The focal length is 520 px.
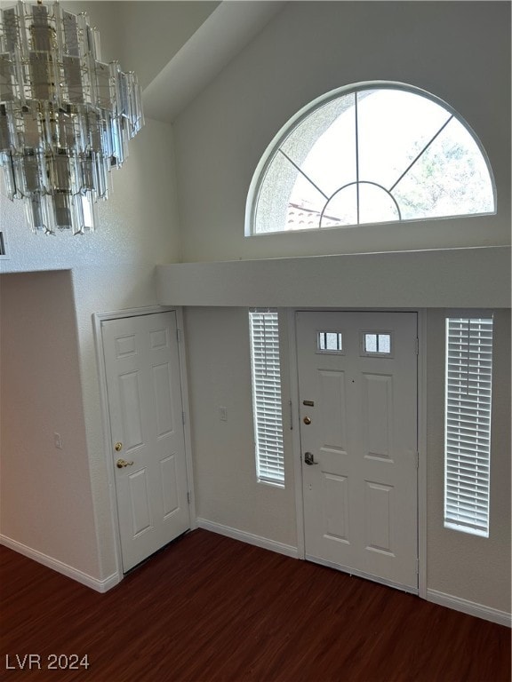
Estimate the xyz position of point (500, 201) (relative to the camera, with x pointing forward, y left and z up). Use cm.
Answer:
(309, -145, 83)

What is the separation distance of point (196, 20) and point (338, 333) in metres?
2.34

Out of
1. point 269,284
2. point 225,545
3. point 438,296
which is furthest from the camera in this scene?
point 225,545

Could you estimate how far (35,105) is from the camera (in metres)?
1.73

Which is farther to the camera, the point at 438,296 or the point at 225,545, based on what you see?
the point at 225,545

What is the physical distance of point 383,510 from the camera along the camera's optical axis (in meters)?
3.83

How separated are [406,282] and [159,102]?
7.96 ft

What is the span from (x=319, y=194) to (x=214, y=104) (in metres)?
1.16

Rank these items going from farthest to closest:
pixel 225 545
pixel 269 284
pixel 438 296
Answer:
pixel 225 545 > pixel 269 284 > pixel 438 296

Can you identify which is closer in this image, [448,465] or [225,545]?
[448,465]

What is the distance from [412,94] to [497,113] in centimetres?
58

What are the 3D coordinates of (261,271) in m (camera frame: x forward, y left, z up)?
(3.74, -0.04, 0.50)

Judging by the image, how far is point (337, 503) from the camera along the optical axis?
13.3ft

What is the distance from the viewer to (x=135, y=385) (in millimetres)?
4199

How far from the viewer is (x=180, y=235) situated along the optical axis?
4.55 m

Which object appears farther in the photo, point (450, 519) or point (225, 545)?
point (225, 545)

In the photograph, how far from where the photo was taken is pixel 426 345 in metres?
3.45

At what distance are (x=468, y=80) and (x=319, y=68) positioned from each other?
3.36ft

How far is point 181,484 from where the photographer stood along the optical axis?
4.72 meters

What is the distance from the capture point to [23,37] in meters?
1.74

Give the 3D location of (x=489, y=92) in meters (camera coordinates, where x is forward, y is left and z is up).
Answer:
(3.03, -1.36, 1.44)

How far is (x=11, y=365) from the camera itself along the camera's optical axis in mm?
4336

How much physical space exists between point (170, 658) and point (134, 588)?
832 mm
